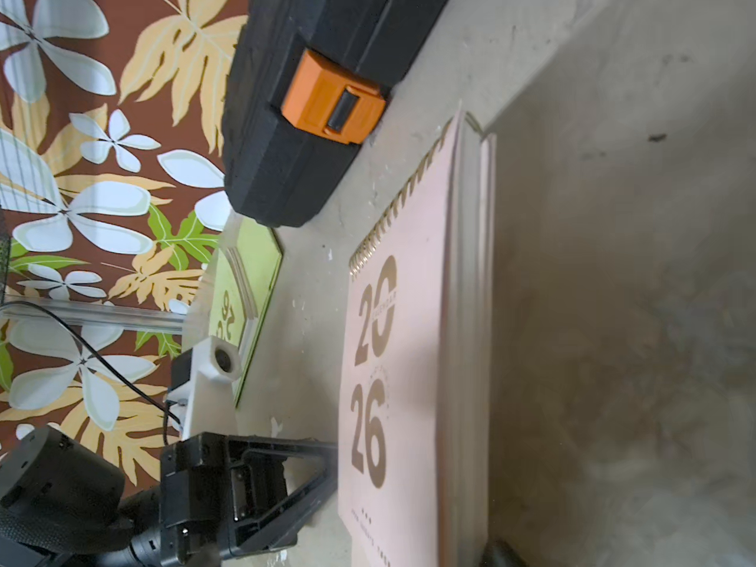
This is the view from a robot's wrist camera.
in gripper frame, up/down to the black case located at <360, 25>?
12.9 cm up
tcp to the black case located at <360, 25> along the approach axis, how far
about 17.1 cm
The gripper needs to line up with the black case located at <360, 25>; what side-to-side move does that take?
0.4 cm right
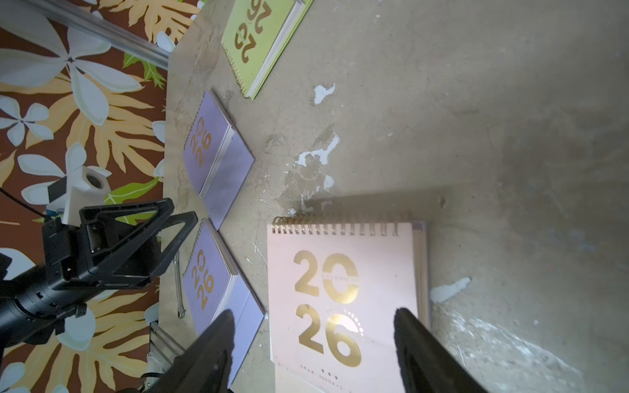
in gripper frame, up/down to the lime green calendar located at <263, 22>?
15.5 cm up
tcp to the lime green calendar located at <263, 22> along the approach axis, how far
about 32.6 cm
The gripper needs to line up with the lime green calendar located at <263, 22>; what side-to-side move does that take?
7.5 cm left
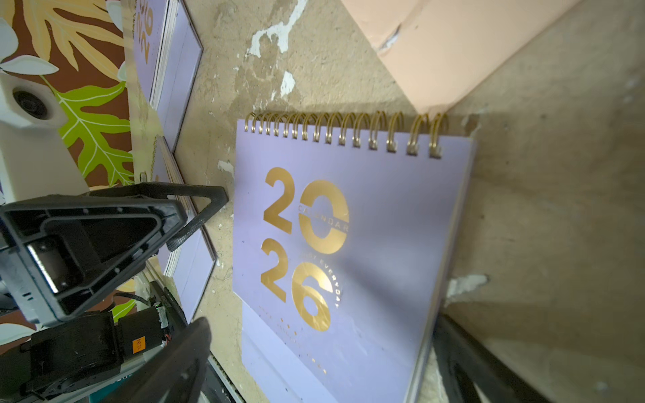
in gripper frame, up/down to the lilac calendar located at <348, 214>?
3.1 cm up
tcp to the lilac calendar located at <348, 214> along the approach axis, how far
about 3.7 cm
The gripper needs to line up with the lilac calendar located at <348, 214>; what side-to-side move does that take?
1.3 cm right
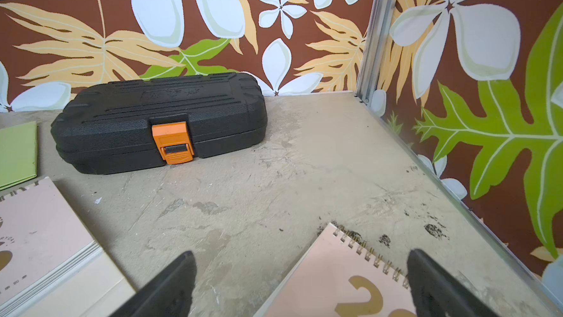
tcp to the black case located at <102, 128> along the approach axis, how far
about 15.7 cm
The gripper needs to line up with the black case located at <102, 128>; what side-to-side move does that take?
22.6 cm left
